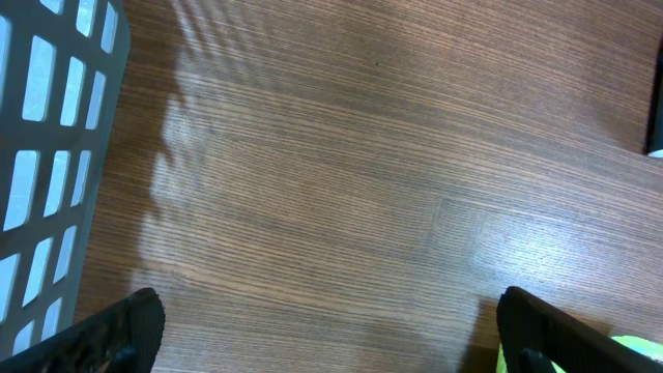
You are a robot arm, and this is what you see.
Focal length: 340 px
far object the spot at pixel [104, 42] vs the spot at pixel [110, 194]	spot at pixel [110, 194]
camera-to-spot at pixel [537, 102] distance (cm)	25
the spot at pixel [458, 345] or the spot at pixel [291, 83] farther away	spot at pixel [458, 345]
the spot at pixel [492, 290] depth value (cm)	26
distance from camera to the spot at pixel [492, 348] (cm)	26
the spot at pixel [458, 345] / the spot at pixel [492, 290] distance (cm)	5
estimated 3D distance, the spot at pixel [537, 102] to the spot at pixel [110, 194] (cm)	30
